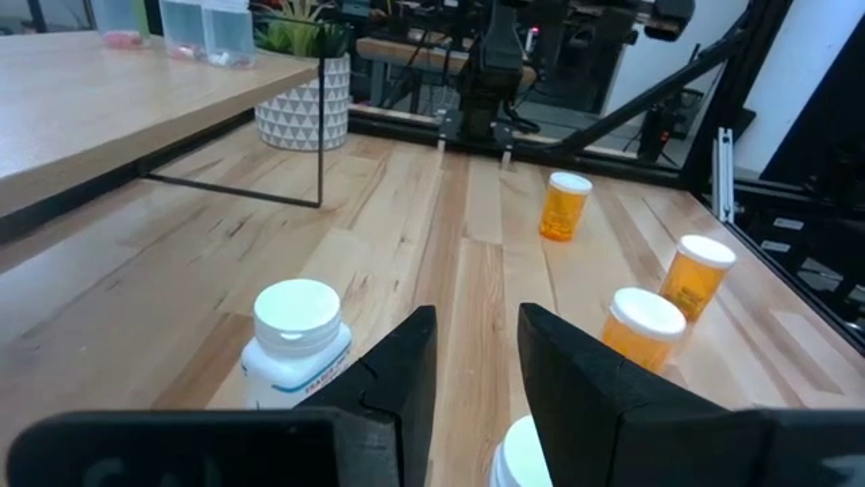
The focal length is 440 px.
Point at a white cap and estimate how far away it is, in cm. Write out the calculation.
Pixel: (646, 313)
Edge pixels: (613, 302), (685, 326)
Size in pixels = √((685 - 613)² + (326 - 302)²) = 76 px
Actual size ≈ 4.4 cm
Depth = focal length × actual size / size in pixels = 440 × 4.4 / 76 = 25.5 cm
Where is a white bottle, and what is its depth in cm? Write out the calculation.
Pixel: (295, 353)
Edge pixels: (248, 343), (349, 343)
Size in pixels = 349 - 248 = 101 px
Actual size ≈ 4.7 cm
Depth = focal length × actual size / size in pixels = 440 × 4.7 / 101 = 20.5 cm
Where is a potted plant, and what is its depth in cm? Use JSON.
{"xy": [289, 29], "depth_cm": 55.8}
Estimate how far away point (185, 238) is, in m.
0.39
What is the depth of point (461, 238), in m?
0.46
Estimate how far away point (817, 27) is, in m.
2.80
